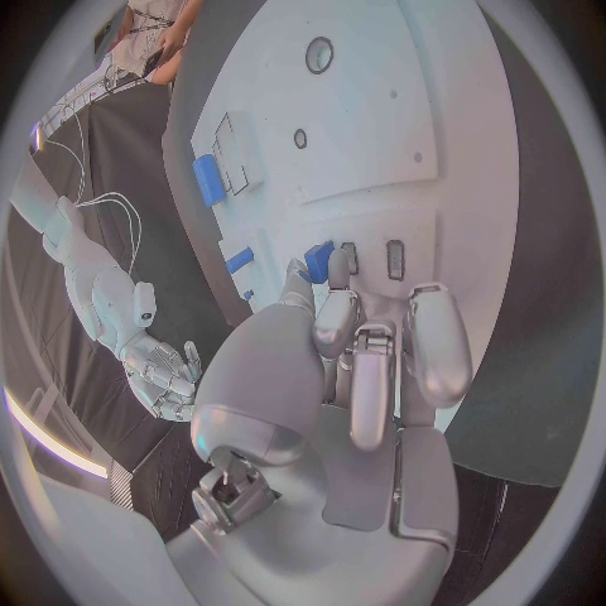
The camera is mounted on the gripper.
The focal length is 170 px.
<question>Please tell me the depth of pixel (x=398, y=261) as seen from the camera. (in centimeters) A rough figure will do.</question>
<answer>10 cm</answer>
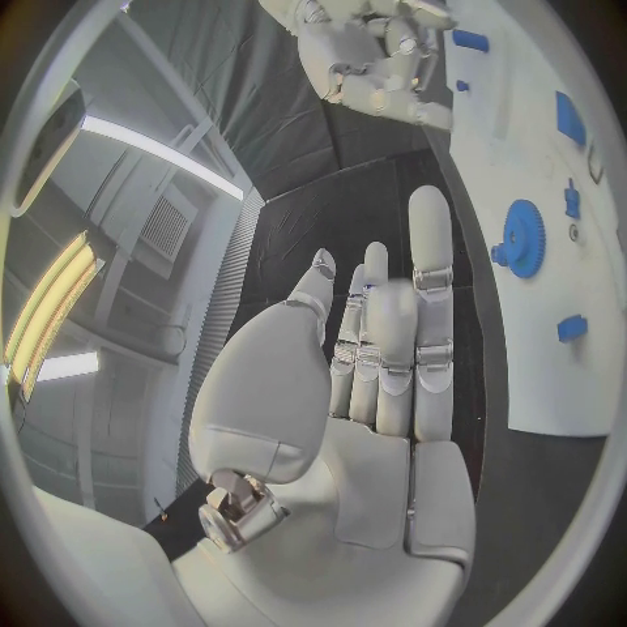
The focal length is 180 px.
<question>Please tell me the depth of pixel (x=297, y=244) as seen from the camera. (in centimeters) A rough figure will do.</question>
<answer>105 cm</answer>
